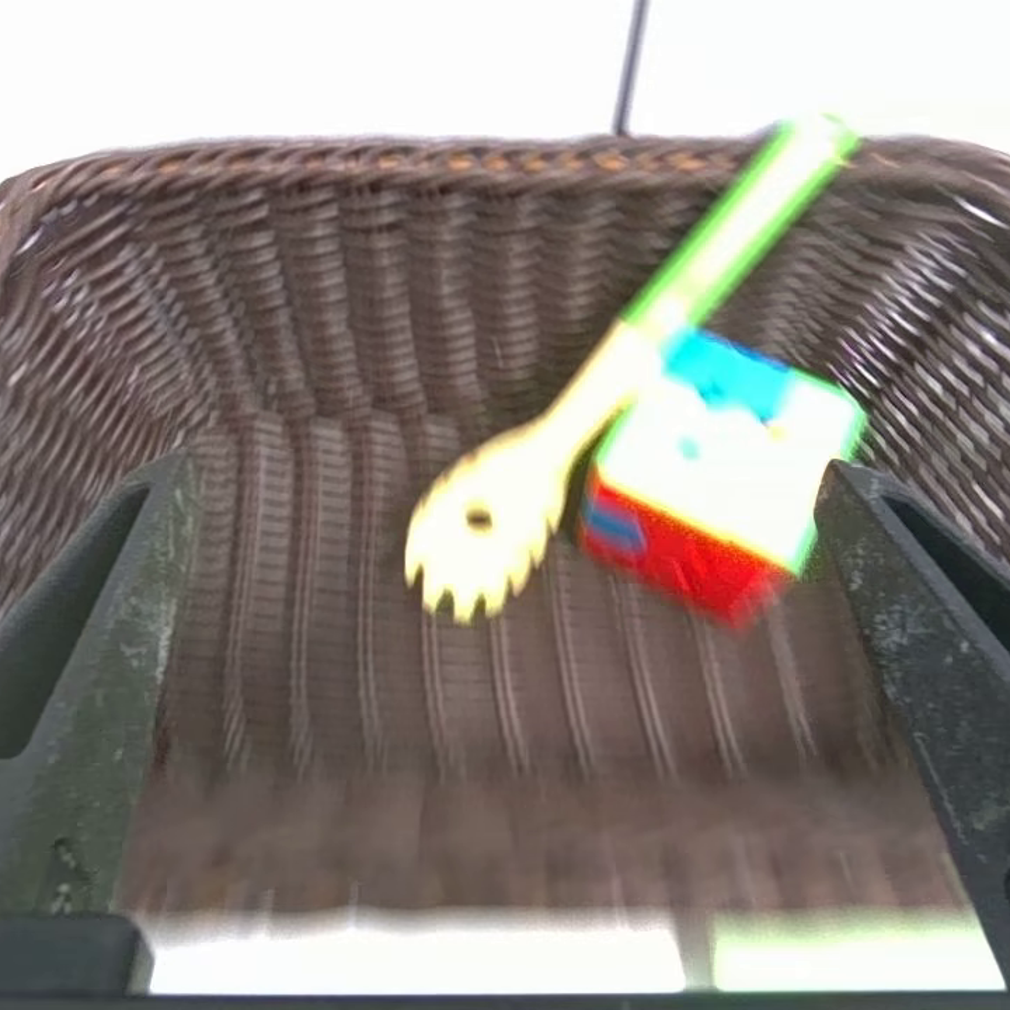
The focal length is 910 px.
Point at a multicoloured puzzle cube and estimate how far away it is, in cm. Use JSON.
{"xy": [720, 446], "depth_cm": 25.0}
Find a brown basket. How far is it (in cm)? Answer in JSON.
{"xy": [296, 310], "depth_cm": 29.1}
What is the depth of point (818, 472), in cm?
24.6
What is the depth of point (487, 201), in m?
0.26
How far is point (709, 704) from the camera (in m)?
0.28
